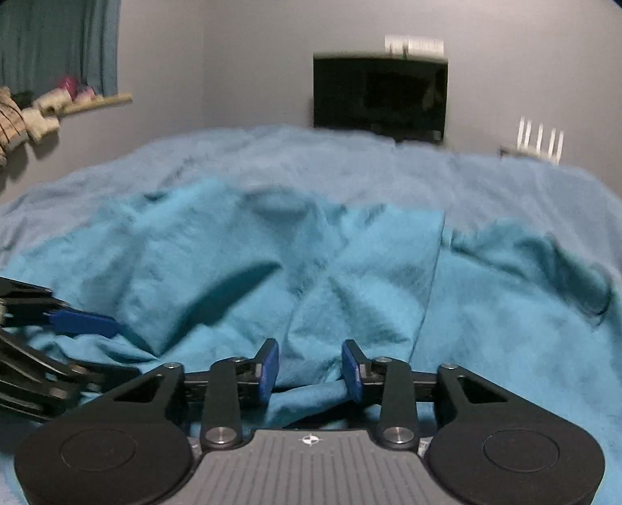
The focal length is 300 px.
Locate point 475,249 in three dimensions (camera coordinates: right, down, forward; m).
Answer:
(0.143, -0.005, 0.237)

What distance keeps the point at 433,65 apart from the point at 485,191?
3.741 ft

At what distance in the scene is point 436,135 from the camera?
1.42 m

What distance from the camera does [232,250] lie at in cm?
21.4

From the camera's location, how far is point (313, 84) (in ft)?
5.61

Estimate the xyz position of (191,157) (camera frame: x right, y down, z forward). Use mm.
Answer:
(-304, -248, 712)

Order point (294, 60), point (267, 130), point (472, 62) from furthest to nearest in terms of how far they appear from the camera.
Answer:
point (294, 60) > point (472, 62) > point (267, 130)

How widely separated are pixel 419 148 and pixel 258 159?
17.40 inches

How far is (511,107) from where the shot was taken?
122.1 centimetres

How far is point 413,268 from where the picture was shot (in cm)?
18.8

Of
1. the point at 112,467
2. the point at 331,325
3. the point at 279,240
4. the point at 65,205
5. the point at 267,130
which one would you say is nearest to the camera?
the point at 112,467

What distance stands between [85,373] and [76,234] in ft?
0.84

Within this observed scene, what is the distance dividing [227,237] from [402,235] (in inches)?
5.03

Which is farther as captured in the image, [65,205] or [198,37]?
[198,37]

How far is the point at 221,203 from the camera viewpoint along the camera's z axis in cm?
23.5

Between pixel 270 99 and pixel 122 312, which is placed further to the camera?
pixel 270 99

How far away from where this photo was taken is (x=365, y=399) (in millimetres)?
90

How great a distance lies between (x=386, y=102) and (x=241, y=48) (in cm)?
119.6

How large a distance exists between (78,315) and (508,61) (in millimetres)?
1895

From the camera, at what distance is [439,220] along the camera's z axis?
236mm

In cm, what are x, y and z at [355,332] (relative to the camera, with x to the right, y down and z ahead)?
(2.3, 4.1, 15.1)

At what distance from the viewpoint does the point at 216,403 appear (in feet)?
0.22
